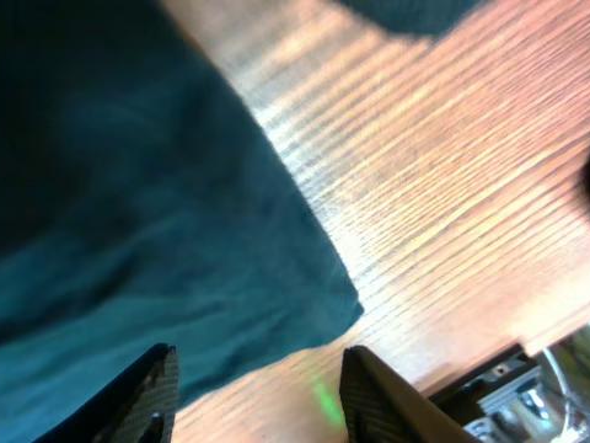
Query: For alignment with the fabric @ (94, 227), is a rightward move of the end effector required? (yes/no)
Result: no
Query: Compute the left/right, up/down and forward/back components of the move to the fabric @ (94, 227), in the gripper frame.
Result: left: 0.041 m; up: 0.028 m; forward: 0.018 m
